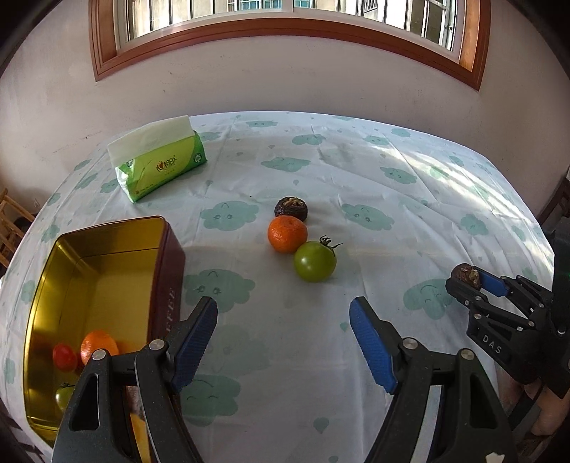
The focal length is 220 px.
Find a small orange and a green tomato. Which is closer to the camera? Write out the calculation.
Small orange: at (288, 233), depth ≈ 19.6 cm
Green tomato: at (315, 259), depth ≈ 17.5 cm
Comparison: 17.5 < 19.6
Closer: green tomato
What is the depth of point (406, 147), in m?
0.39
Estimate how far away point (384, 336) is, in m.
0.08
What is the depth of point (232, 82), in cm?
57.3
